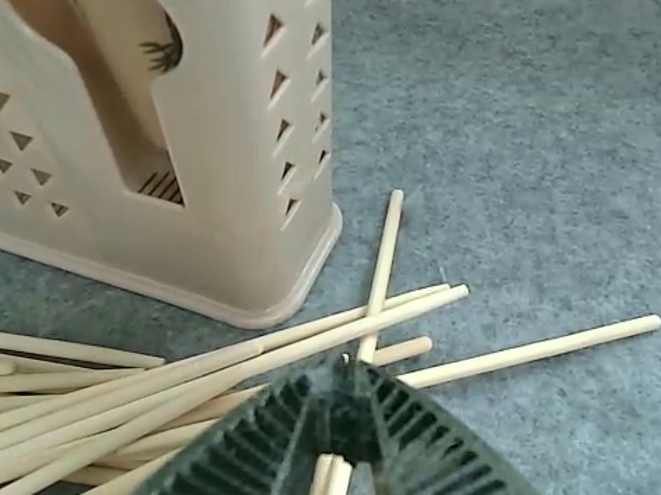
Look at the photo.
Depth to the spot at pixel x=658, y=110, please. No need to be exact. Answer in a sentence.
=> It's 0.31 m away.
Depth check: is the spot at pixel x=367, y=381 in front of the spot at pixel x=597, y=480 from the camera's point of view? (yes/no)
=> yes
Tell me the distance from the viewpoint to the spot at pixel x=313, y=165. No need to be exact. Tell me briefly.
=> Depth: 0.22 m.
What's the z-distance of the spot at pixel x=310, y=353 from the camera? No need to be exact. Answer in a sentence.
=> The depth is 0.21 m.
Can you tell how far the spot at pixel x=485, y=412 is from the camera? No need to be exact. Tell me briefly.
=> Maybe 0.21 m.
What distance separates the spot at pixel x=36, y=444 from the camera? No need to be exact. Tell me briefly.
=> About 0.19 m.
